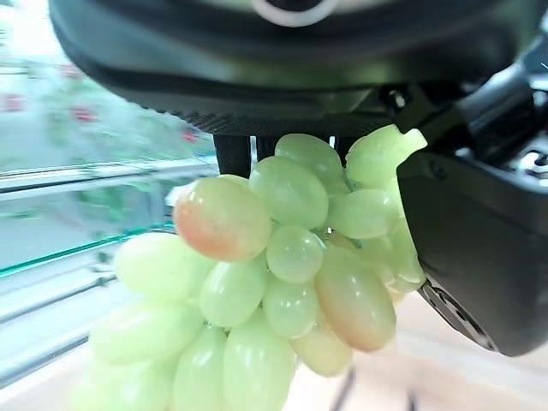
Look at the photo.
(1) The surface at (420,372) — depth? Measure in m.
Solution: Around 0.279 meters.
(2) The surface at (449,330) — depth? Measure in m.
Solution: Around 0.252 meters.
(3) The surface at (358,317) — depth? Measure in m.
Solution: Around 0.079 meters.
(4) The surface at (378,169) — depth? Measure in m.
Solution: Around 0.087 meters.
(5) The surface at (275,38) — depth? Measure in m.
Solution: Around 0.043 meters.
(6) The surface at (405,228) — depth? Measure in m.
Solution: Around 0.088 meters.
